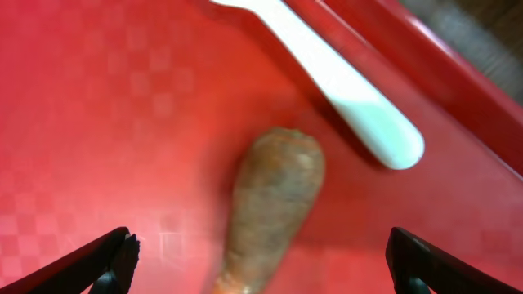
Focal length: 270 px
Operator: Is the red tray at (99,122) leftward or rightward of the gripper?
Robot: left
Operator: Along the line the hand is pointing, how far ahead of the fingertips does the red tray lie?
Robot: 2.4 in
Operator: If the end effector travels 0.72 in straight along where it's pointed, does it stop short of the orange carrot?
Robot: no
Operator: on the wrist cam picture how far up or down is the red tray from where the fingers aim
Robot: up: 0.9 in
Operator: How big is the gap between the gripper tips and the white spoon?
Robot: 2.9 in
Operator: vertical offset of the orange carrot from the tool axis in the gripper frame?
Robot: up: 0.6 in
Operator: Quick one: lateral offset from the jaws to the orange carrot?
Robot: right: 0.2 in
